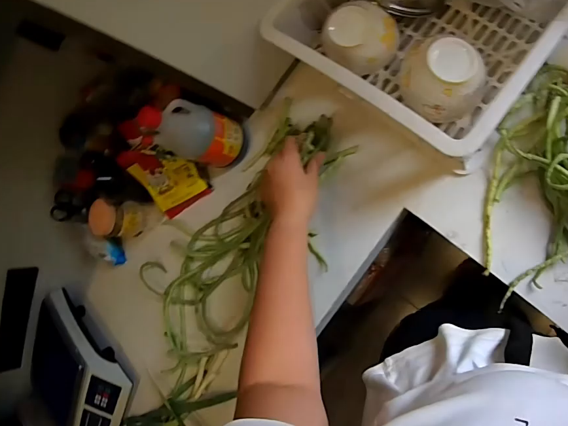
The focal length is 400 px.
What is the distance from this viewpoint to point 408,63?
0.462 meters

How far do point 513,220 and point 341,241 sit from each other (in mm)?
256

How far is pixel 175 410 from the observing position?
0.752 m

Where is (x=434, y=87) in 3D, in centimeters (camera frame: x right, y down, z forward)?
(17.2, -15.4, 43.8)

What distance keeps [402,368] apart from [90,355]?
0.700 m

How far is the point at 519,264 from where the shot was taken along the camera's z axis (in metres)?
0.481

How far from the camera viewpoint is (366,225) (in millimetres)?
589

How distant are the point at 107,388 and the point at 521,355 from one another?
830 millimetres

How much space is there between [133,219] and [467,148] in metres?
0.640

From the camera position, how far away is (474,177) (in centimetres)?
52.0

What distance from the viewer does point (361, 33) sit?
49.7 centimetres

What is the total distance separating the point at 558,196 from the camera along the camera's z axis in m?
0.443

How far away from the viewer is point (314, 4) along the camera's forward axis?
56.7cm

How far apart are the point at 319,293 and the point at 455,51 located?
0.401 metres

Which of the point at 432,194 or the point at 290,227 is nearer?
the point at 290,227

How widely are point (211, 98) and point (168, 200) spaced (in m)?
0.225

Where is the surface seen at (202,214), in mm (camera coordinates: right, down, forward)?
(-154, 2, 741)

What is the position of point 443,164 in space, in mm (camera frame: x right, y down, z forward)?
(228, -72, 546)

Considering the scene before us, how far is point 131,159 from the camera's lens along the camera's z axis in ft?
2.290
